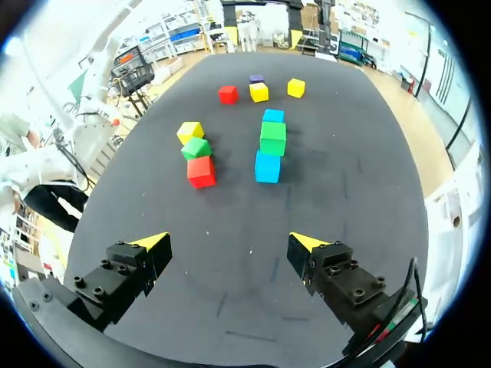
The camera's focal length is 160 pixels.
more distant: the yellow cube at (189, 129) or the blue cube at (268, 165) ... the yellow cube
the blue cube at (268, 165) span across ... 3 cm
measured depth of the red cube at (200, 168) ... 20 cm
